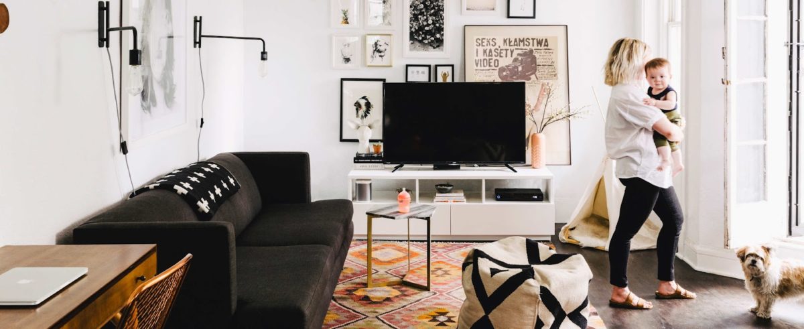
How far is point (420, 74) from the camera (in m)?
5.641
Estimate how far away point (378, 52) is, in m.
5.656
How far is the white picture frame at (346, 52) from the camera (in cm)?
568.0
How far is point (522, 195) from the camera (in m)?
5.234
